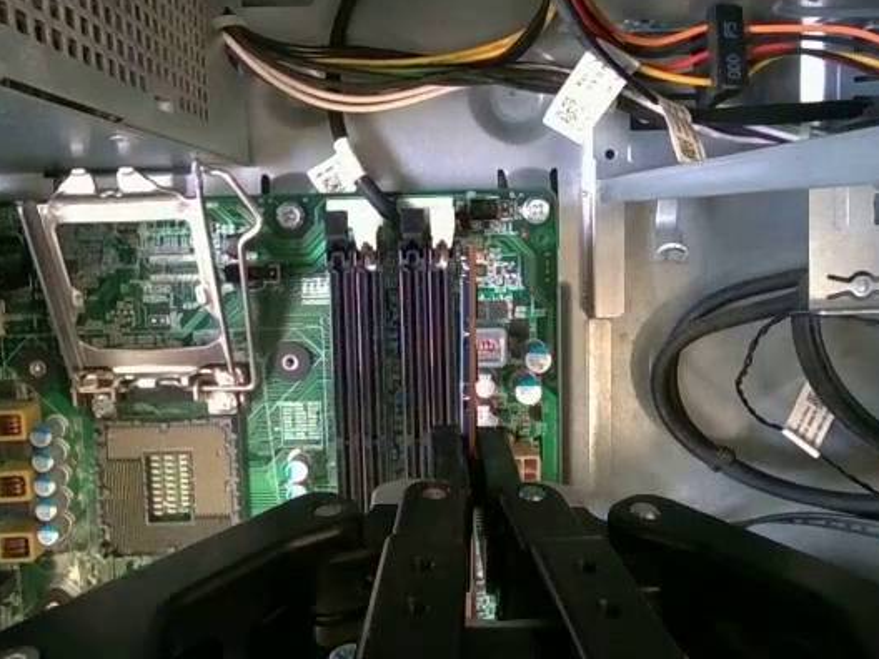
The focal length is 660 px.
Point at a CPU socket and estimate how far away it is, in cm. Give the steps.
Pixel: (163, 476)
Edge pixels: (102, 488), (238, 484)
Span in the image = √((238 − 102)² + (488 − 484)²) = 136 px
Real span ≈ 4.1 cm
Depth = focal length × real span / span in the image = 660 × 4.1 / 136 = 19.9 cm
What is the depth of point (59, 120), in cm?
10.3
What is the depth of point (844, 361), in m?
0.212
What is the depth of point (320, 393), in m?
0.196
